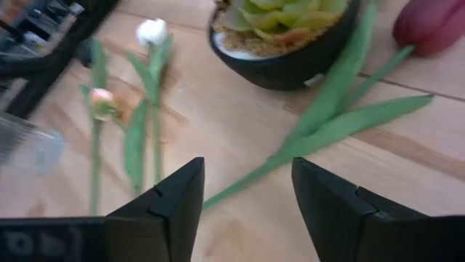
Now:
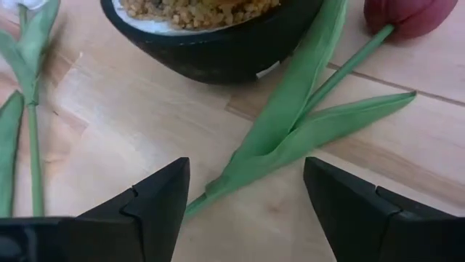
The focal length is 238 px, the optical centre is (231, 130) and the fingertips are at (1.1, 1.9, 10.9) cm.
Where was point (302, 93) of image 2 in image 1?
[335, 97]
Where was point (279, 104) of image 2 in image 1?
[318, 103]
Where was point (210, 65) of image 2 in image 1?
[272, 78]
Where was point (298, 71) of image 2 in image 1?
[333, 81]
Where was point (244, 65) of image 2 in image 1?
[294, 76]
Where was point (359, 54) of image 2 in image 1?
[386, 66]
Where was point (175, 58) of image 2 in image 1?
[251, 74]
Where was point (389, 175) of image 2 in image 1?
[406, 156]
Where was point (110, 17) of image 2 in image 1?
[214, 50]
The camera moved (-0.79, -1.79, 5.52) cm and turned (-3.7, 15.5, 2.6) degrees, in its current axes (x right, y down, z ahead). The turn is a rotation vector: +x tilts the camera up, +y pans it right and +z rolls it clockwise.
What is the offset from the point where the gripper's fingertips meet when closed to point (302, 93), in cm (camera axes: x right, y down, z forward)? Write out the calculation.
Same point in image 1: (335, 97)
Lens distortion: small
Without the rotation = (335, 97) rotated by (3.7, -15.5, -2.6) degrees = (264, 81)
Shift in x = 264 - 302 = -38 px
Pixels from centre = 264 - 231 = 33 px
Depth = (focal length * move right - pixels from centre * move ahead) / shift = (238 * (-0.79) - 33 * 5.52) / (-38) = (-188.02 - 182.16) / (-38) = -370.18 / (-38) = 9.7 cm
Right of the camera = (x - centre x) * depth / focal length = (302 - 231) * 9.7 / 238 = 2.9 cm
Down from the camera = (y - centre y) * depth / focal length = (93 - 130) * 9.7 / 238 = -1.5 cm
From the fingertips = (right, down, depth) - fingertips = (2.9, -1.5, 9.7) - (1.1, 1.9, 10.9) = (1.8, -3.4, -1.2) cm
Would closing now pinch that exact spot? no
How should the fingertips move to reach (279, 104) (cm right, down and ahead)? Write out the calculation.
Same point in image 1: (318, 103)
Lens distortion: small
Without the rotation = (318, 103) rotated by (3.7, -15.5, -2.6) degrees = (249, 87)
Shift in x = 249 - 279 = -30 px
Pixels from centre = 249 - 231 = 18 px
Depth = (focal length * move right - pixels from centre * move ahead) / shift = (238 * (-0.79) - 18 * 5.52) / (-30) = (-188.02 - 99.36) / (-30) = -287.38 / (-30) = 9.6 cm
Right of the camera = (x - centre x) * depth / focal length = (279 - 231) * 9.6 / 238 = 1.9 cm
Down from the camera = (y - centre y) * depth / focal length = (104 - 130) * 9.6 / 238 = -1.0 cm
From the fingertips = (right, down, depth) - fingertips = (1.9, -1.0, 9.6) - (1.1, 1.9, 10.9) = (0.8, -2.9, -1.3) cm
Would closing now pinch that exact spot? no
